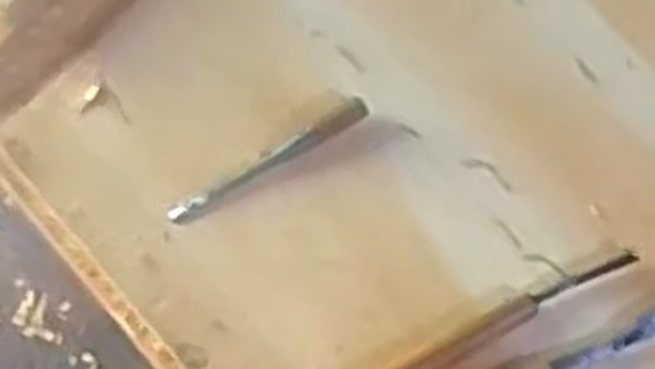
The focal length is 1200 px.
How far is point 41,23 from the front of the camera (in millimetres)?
860

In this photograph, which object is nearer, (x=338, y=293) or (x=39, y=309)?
(x=338, y=293)

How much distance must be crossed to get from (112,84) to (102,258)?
12.1 cm

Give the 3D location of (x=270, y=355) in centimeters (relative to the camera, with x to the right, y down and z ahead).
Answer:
(-3.4, 10.3, 71.9)

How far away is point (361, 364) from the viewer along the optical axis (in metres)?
0.710

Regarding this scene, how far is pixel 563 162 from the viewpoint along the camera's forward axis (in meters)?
0.750

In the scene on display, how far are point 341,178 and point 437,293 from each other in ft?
0.309

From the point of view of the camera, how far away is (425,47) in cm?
78.6

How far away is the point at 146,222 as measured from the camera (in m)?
0.758

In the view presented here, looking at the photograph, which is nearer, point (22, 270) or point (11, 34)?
point (11, 34)

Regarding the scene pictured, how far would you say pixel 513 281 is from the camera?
72.1 centimetres

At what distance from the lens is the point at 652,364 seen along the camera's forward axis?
2.274ft

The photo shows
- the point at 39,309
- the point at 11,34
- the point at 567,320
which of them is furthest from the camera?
the point at 39,309

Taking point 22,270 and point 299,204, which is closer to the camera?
point 299,204

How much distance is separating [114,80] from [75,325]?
62.4 cm

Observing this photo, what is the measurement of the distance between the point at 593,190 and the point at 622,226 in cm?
2.9

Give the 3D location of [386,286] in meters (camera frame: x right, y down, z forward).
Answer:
(0.035, 0.062, 0.721)

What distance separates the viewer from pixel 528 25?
784 millimetres

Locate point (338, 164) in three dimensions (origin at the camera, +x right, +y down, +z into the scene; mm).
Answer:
(7, -13, 751)

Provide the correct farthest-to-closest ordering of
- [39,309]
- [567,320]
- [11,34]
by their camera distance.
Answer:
[39,309] → [11,34] → [567,320]

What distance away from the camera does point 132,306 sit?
751mm

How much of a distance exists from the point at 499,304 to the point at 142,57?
0.293 meters

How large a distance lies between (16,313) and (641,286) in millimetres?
865
